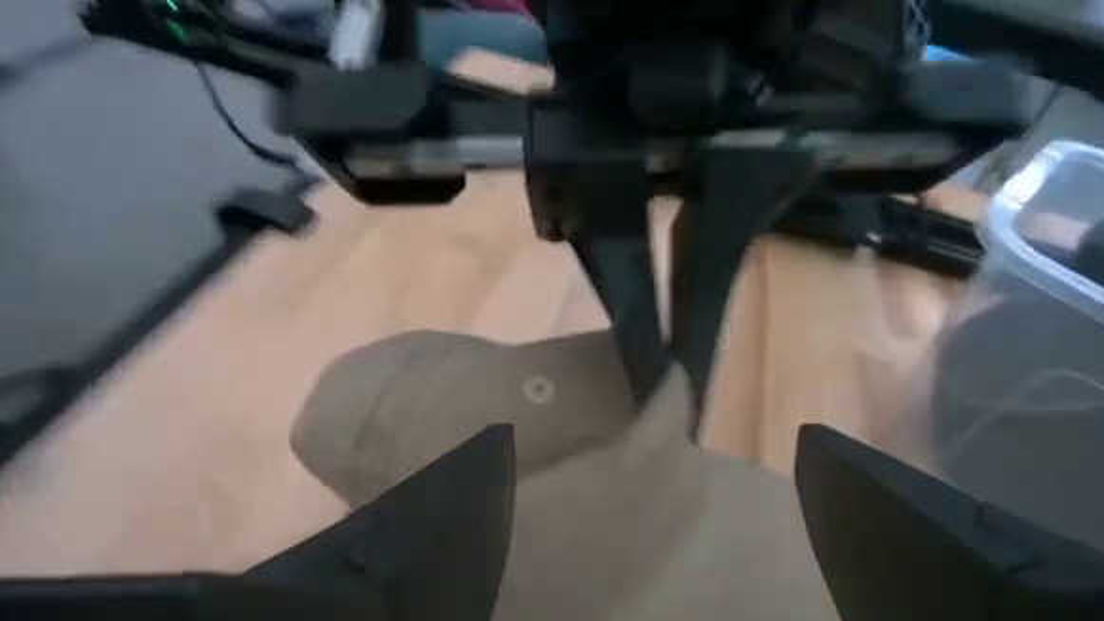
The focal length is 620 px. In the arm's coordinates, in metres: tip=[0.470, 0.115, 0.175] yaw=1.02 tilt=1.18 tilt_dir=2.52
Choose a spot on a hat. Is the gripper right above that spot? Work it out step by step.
Hat: at (437, 418)
Where the gripper would land: below the picture
Offset right in the picture ~ -0.049 m
Offset up in the picture ~ 0.042 m
Picture right, in the arm's axes = (cos(yaw), sin(yaw)) = (cos(1.02), sin(1.02)) = (0.523, 0.852)
Picture up, in the arm's axes = (-sin(yaw), cos(yaw)) = (-0.852, 0.523)
Move = offset right * picture right + offset up * picture up = -0.049 * (0.523, 0.852) + 0.042 * (-0.852, 0.523) = (-0.061, -0.020) m
Goal = tip + move = (0.470, 0.115) + (-0.061, -0.020) = (0.409, 0.095) m
Length of the move = sqrt((-0.061)**2 + (-0.020)**2) = 0.064 m
Lined up (within 0.02 m)? 0.064 >= 0.02, so no
